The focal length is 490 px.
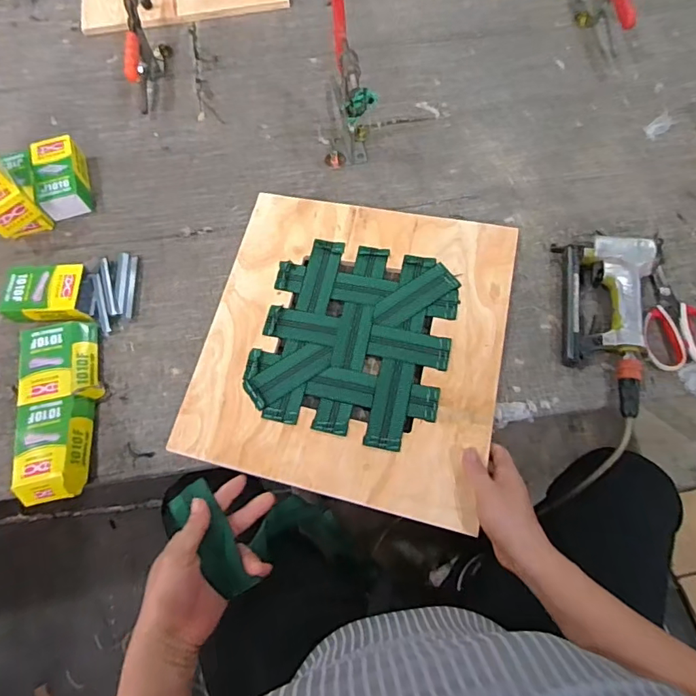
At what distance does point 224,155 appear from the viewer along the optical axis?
820 millimetres

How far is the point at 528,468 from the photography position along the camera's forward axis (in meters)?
1.113

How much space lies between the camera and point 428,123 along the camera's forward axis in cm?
82.7

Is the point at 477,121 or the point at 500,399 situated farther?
the point at 477,121

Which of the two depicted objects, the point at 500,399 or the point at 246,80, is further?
the point at 246,80

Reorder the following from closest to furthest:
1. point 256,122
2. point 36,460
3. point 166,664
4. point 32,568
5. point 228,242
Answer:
point 166,664
point 36,460
point 228,242
point 256,122
point 32,568

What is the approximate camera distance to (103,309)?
71.0 centimetres

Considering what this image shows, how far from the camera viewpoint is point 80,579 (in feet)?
3.488

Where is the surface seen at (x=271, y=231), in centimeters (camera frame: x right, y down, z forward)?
(-11.7, -17.8, 74.4)

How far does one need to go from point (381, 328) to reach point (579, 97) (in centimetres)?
56.0

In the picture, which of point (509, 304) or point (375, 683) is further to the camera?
point (509, 304)

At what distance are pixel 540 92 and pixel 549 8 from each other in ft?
0.727

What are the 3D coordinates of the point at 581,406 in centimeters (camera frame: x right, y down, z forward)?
(30.9, 7.8, 64.5)

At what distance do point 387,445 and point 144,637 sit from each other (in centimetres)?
32.5

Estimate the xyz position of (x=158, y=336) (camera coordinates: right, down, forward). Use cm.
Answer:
(-27.5, -1.7, 70.5)

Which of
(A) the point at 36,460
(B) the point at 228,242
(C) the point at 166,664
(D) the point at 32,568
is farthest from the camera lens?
(D) the point at 32,568

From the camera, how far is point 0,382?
69.0cm

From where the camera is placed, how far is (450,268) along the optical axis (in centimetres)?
70.4

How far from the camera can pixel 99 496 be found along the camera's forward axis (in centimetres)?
112.8

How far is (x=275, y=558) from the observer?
2.300 feet

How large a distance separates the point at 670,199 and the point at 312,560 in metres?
0.774

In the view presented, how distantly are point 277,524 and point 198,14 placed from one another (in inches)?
37.39

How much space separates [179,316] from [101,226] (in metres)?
0.219
